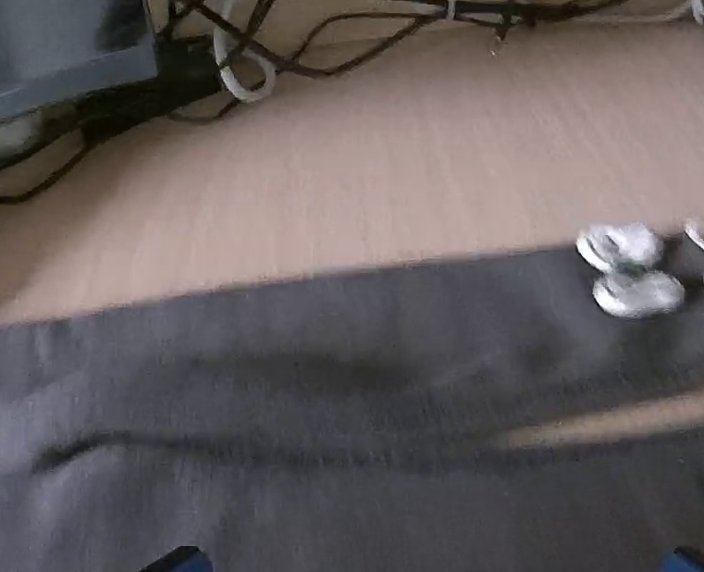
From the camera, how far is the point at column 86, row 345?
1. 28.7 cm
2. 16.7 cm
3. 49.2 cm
1
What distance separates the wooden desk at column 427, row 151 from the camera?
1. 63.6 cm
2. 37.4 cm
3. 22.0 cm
2
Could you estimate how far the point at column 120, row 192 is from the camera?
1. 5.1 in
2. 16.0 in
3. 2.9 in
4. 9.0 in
2
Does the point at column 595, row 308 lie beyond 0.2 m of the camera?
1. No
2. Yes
2
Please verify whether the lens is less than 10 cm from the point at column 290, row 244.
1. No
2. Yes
1
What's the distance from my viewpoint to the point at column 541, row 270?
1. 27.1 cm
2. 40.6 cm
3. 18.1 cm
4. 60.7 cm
1
